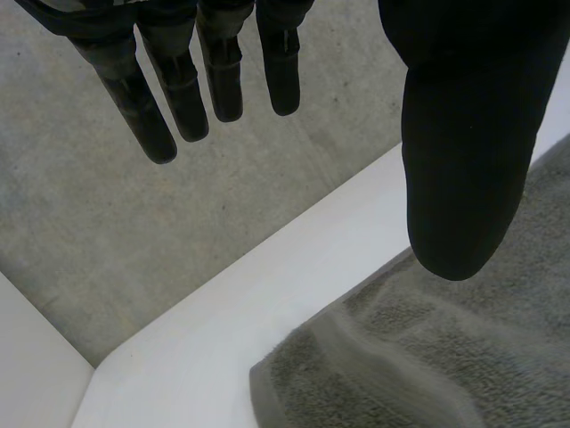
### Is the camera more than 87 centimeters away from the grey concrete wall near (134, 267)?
no

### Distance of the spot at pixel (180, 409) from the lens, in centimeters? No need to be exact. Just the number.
36

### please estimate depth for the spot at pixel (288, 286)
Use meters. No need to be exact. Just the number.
0.46

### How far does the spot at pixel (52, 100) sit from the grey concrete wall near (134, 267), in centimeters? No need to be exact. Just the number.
31

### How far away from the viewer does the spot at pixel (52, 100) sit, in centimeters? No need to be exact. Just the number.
56

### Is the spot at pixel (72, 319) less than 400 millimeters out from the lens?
no

